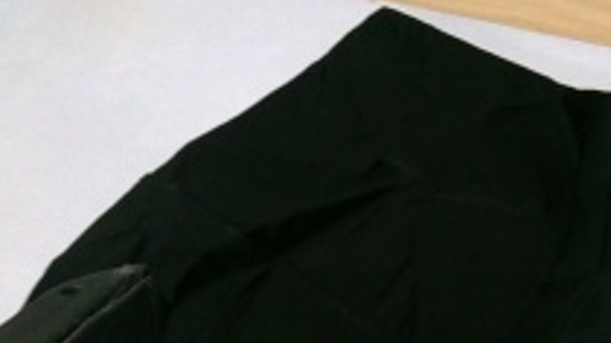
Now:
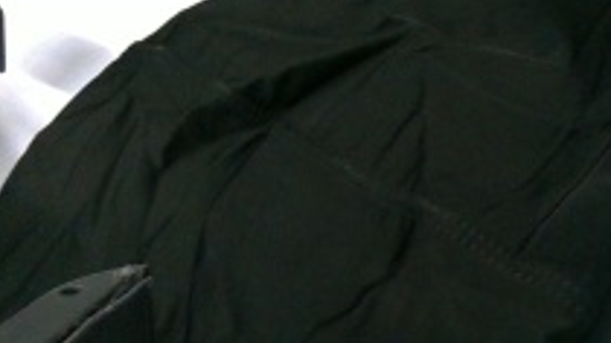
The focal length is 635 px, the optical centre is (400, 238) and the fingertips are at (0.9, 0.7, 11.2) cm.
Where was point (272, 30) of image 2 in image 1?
[274, 166]
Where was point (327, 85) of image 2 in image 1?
[326, 228]
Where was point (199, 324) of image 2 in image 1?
out of view
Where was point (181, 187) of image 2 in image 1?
[193, 323]
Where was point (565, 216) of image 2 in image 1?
out of view
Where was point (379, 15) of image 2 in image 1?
[372, 155]
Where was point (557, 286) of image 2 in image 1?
out of view
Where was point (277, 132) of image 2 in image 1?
[281, 270]
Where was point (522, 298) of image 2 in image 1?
out of view
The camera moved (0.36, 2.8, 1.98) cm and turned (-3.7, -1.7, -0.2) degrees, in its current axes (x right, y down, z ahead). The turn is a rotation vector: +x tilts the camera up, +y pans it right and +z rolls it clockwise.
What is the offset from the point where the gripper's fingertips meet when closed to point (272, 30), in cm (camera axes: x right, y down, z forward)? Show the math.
Match in image 1: (274, 166)
Lens distortion: small
With the camera's turn undone = (274, 166) rotated by (3.7, 1.7, 0.2) degrees = (293, 124)
Disparity in y = 124 − 30 = 94 px
Pixels from centre = 124 − 238 = -114 px
Depth = (focal length × move down − pixels from centre × move ahead) ÷ disparity = (635 × 2.8 − (-114) × 1.98) ÷ 94 = (1778 − (-225.72)) ÷ 94 = 2003.72 ÷ 94 = 21.3 cm
Right of the camera = (x − centre x) × depth ÷ focal length = (272 − 400) × 21.3 ÷ 635 = -4.3 cm
Down from the camera = (y − centre y) × depth ÷ focal length = (30 − 238) × 21.3 ÷ 635 = -7.0 cm
From the fingertips = (right, down, depth) − fingertips = (-4.3, -7.0, 21.3) − (0.9, 0.7, 11.2) = (-5.2, -7.7, 10.1) cm
Would closing now pinch that exact spot? no
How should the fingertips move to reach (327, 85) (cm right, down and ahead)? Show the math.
Match in image 1: (326, 228)
Lens distortion: small
With the camera's turn undone = (326, 228) rotated by (3.7, 1.7, 0.2) degrees = (345, 187)
Disparity in y = 187 − 85 = 102 px
Pixels from centre = 187 − 238 = -51 px
Depth = (focal length × move down − pixels from centre × move ahead) ÷ disparity = (635 × 2.8 − (-51) × 1.98) ÷ 102 = (1778 − (-100.98)) ÷ 102 = 1878.98 ÷ 102 = 18.4 cm
Right of the camera = (x − centre x) × depth ÷ focal length = (327 − 400) × 18.4 ÷ 635 = -2.1 cm
Down from the camera = (y − centre y) × depth ÷ focal length = (85 − 238) × 18.4 ÷ 635 = -4.4 cm
From the fingertips = (right, down, depth) − fingertips = (-2.1, -4.4, 18.4) − (0.9, 0.7, 11.2) = (-3.0, -5.1, 7.2) cm
Would closing now pinch that exact spot? no
